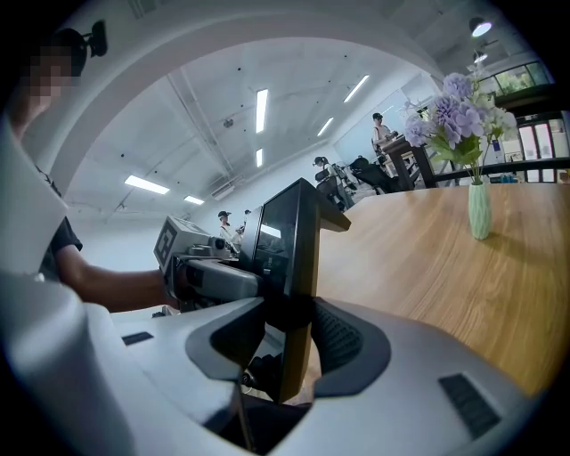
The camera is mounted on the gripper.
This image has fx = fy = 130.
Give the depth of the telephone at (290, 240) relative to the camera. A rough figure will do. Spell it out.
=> Eleven centimetres
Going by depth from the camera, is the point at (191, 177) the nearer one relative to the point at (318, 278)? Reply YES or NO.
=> NO
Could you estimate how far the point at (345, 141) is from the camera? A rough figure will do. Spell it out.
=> Four hundred sixty-four centimetres
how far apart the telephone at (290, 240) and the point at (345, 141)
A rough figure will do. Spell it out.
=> Six hundred twenty-eight centimetres
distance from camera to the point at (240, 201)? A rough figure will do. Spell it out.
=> Five hundred one centimetres
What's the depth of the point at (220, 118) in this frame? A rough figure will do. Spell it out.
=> Two hundred eighteen centimetres
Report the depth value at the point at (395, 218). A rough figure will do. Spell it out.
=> Forty-five centimetres
